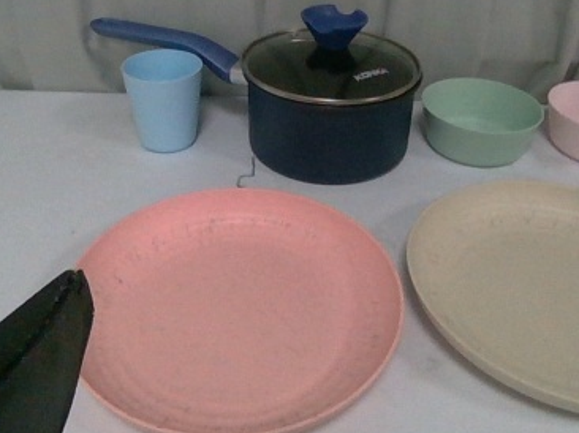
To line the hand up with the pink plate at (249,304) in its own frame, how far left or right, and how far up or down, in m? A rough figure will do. 0.03 metres left / 0.25 metres down.
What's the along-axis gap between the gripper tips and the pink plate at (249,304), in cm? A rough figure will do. 25 centimetres.
